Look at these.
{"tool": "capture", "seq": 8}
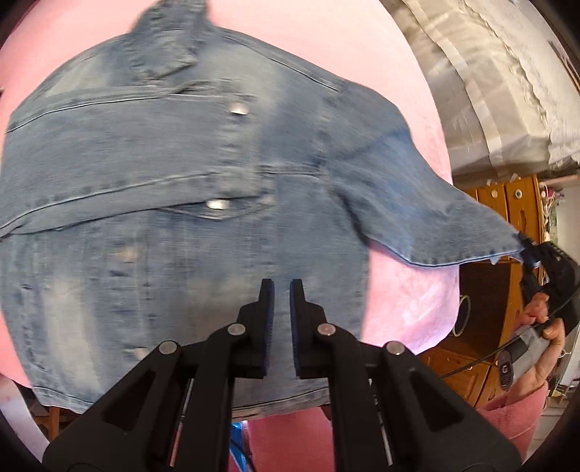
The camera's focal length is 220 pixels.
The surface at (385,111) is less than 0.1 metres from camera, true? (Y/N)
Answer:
N
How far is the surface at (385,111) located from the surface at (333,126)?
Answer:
0.100 metres
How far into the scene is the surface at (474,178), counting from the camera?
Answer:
0.787 metres
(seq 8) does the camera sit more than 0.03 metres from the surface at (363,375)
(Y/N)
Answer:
Y
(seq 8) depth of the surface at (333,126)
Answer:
0.263 metres
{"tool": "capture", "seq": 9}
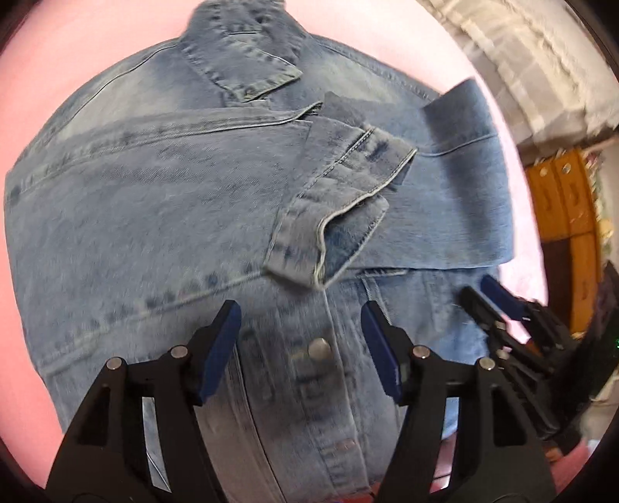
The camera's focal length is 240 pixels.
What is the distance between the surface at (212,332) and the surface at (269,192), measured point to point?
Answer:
0.129 metres
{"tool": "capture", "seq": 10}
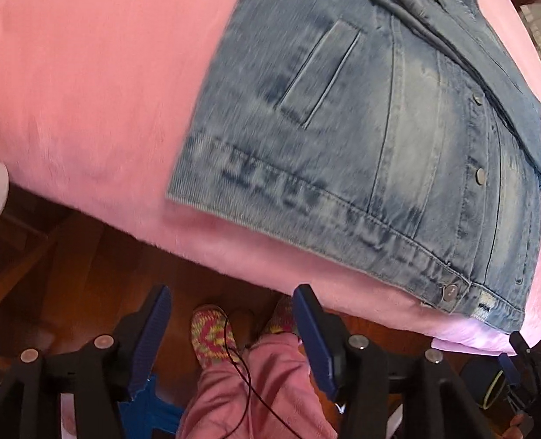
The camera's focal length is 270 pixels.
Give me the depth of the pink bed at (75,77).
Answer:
0.155 metres
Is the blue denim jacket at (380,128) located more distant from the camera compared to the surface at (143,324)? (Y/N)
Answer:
Y
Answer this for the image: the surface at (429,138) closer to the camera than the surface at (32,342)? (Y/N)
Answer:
Y
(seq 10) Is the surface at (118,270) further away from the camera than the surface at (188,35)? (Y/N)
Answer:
Y
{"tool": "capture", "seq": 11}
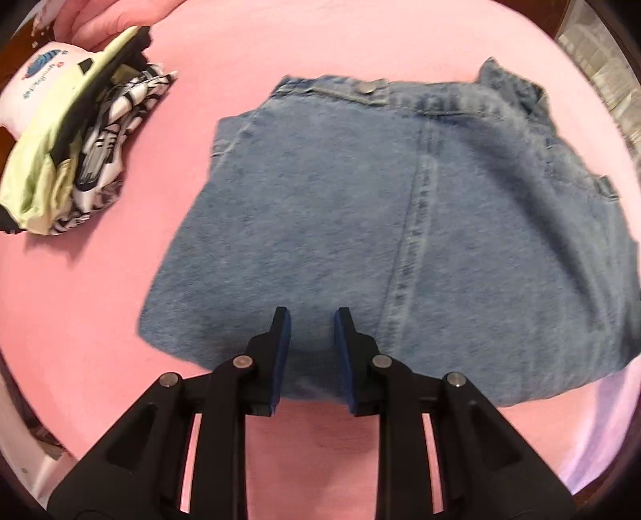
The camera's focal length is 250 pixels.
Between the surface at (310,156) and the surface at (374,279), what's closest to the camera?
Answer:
the surface at (374,279)
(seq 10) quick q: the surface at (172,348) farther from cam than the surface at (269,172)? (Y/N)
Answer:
Y
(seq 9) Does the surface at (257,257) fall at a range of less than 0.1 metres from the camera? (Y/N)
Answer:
N
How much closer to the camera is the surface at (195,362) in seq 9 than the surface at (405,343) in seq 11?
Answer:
0.070 metres
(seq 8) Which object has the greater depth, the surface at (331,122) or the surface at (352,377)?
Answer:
the surface at (331,122)
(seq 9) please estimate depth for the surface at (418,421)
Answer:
0.045 metres
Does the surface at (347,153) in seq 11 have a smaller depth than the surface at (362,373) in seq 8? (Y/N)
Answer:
N
